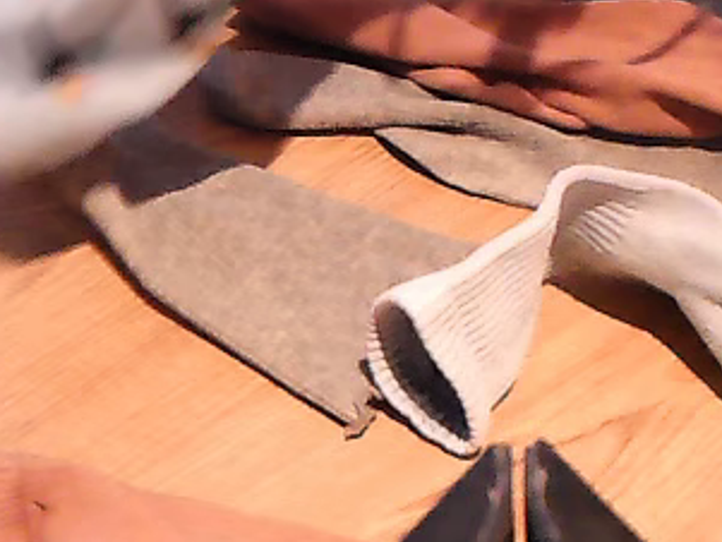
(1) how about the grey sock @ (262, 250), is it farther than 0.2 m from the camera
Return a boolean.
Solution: true
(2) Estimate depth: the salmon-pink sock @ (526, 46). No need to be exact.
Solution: ~0.43 m
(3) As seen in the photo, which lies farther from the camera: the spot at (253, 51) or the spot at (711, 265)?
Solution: the spot at (253, 51)
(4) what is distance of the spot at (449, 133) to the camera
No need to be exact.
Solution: ~0.43 m
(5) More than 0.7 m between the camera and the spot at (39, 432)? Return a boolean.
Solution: false
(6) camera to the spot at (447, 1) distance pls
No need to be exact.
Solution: ~0.46 m
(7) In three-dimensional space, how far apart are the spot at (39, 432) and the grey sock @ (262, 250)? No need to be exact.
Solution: ~0.09 m
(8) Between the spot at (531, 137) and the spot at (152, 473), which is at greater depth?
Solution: the spot at (531, 137)
